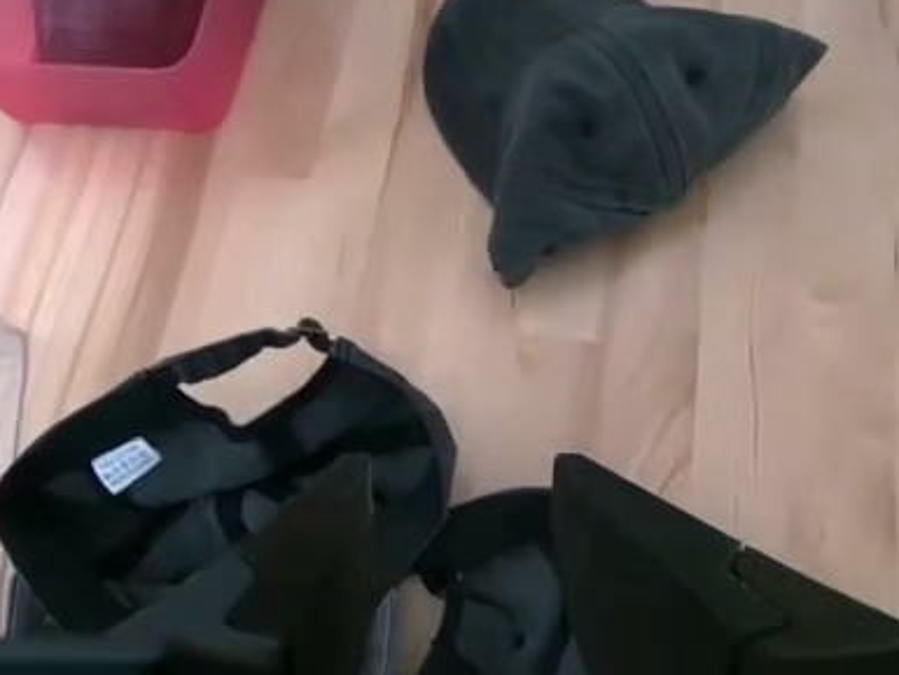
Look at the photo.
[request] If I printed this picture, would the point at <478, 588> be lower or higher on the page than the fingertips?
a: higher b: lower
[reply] b
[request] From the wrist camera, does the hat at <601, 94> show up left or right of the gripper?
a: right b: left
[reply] a
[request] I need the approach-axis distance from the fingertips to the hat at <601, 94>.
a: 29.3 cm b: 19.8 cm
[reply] a
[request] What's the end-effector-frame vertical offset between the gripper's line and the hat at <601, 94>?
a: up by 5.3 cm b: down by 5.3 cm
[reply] a
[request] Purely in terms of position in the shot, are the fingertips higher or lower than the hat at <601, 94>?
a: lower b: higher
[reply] a
